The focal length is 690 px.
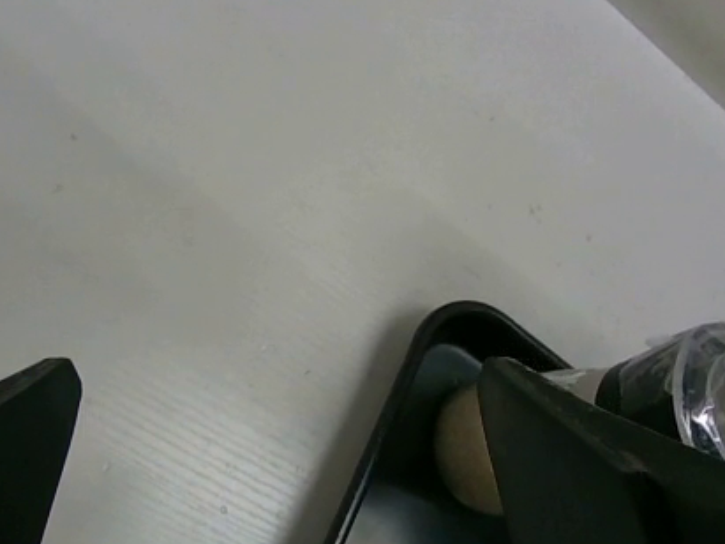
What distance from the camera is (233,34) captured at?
1.105ft

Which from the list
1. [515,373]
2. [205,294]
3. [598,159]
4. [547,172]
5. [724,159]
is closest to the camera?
[515,373]

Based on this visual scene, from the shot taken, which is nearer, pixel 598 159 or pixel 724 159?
pixel 598 159

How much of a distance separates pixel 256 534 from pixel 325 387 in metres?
0.069

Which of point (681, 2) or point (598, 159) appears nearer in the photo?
point (598, 159)

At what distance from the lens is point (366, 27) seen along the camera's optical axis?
15.13 inches

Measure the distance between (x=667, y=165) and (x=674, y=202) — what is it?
2.8 cm

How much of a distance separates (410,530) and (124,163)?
20.3 cm

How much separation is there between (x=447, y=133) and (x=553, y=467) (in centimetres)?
30.3

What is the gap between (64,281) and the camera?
10.18 inches

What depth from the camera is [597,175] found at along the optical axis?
0.451m

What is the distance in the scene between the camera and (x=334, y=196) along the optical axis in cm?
33.9

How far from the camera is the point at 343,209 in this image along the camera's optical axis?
13.34 inches

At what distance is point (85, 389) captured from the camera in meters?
0.251

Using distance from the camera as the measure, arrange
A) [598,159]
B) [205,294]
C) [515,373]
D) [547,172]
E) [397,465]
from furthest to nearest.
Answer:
[598,159] → [547,172] → [397,465] → [205,294] → [515,373]

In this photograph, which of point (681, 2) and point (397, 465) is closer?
point (397, 465)

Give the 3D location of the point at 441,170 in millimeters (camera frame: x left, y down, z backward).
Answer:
(-42, -55, -382)

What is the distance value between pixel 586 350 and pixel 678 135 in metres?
0.207

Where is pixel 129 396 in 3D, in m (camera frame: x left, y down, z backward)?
(0.091, 0.048, -0.259)

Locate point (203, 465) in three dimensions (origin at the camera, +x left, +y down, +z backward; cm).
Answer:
(6.3, 7.7, -26.6)

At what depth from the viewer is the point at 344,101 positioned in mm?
361

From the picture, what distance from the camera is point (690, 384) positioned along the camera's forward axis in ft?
0.734

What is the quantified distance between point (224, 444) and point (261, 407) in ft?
0.074
